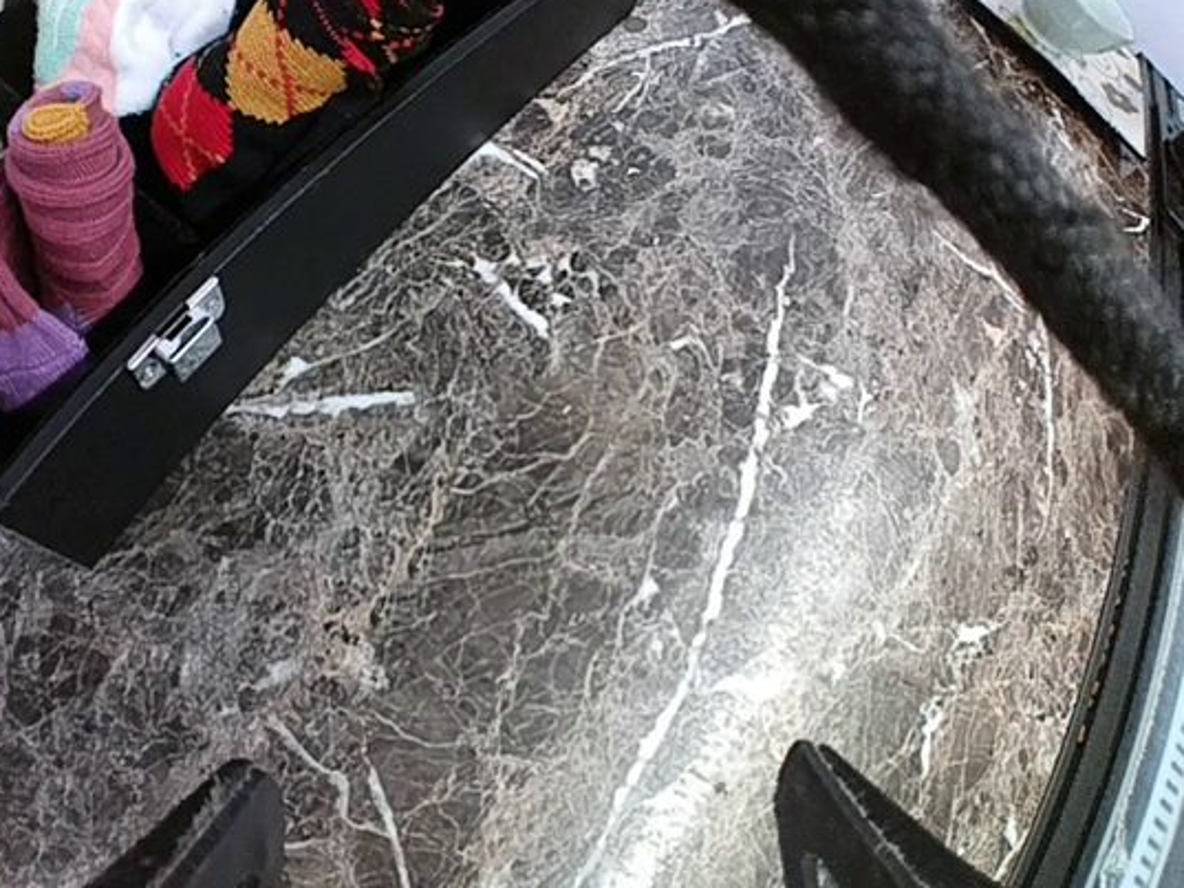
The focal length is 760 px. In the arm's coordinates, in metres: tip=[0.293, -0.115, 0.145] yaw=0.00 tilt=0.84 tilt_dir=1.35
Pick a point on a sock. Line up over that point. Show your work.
Sock: pixel (353, 9)
Where the gripper would land: (430, 745)
Gap right in the picture ≈ -0.036 m
Gap up in the picture ≈ 0.168 m
Picture right, in the arm's axes = (cos(yaw), sin(yaw)) = (cos(0.00), sin(0.00)) = (1.000, 0.000)
Picture up, in the arm's axes = (-sin(yaw), cos(yaw)) = (0.000, 1.000)
Move = gap right * picture right + gap up * picture up = -0.036 * (1.000, 0.000) + 0.168 * (0.000, 1.000) = (-0.036, 0.168) m
Target = tip + move = (0.293, -0.115) + (-0.036, 0.168) = (0.257, 0.053) m
Length of the move = sqrt((-0.036)^2 + 0.168^2) = 0.172 m
Lined up already (within 0.02 m)? 0.172 >= 0.02, so no
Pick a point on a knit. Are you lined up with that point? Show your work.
Knit: pixel (71, 168)
Where the gripper would land: (430, 745)
Gap right in the picture ≈ -0.101 m
Gap up in the picture ≈ 0.127 m
Picture right, in the arm's axes = (cos(yaw), sin(yaw)) = (cos(0.00), sin(0.00)) = (1.000, 0.000)
Picture up, in the arm's axes = (-sin(yaw), cos(yaw)) = (0.000, 1.000)
Move = gap right * picture right + gap up * picture up = -0.101 * (1.000, 0.000) + 0.127 * (0.000, 1.000) = (-0.101, 0.127) m
Target = tip + move = (0.293, -0.115) + (-0.101, 0.127) = (0.192, 0.012) m
Length of the move = sqrt((-0.101)^2 + 0.127^2) = 0.162 m
Lined up (within 0.02 m)? 0.162 >= 0.02, so no
